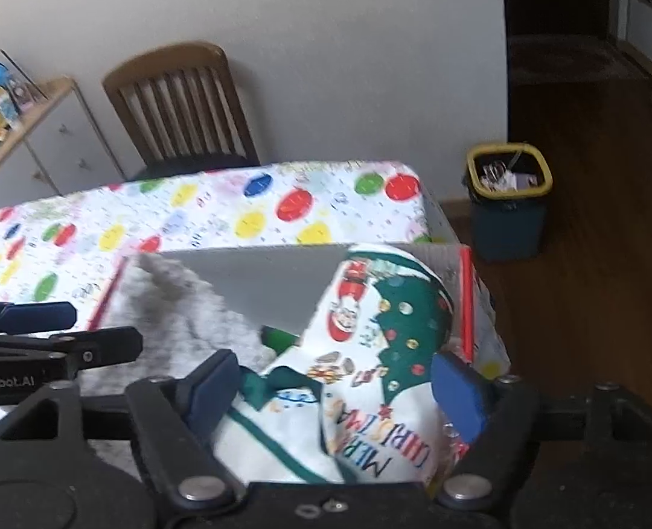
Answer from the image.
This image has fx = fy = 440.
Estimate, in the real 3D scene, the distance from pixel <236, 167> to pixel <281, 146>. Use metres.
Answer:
0.20 m
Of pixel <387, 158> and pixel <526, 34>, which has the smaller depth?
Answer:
pixel <387, 158>
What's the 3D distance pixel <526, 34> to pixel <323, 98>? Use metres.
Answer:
1.90 m
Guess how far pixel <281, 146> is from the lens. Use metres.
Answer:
1.35 m
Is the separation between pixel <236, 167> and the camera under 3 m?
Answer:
yes
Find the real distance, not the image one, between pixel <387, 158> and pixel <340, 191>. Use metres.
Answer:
0.88 m
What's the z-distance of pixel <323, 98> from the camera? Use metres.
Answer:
1.22 m
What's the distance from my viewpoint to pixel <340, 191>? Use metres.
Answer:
0.52 m
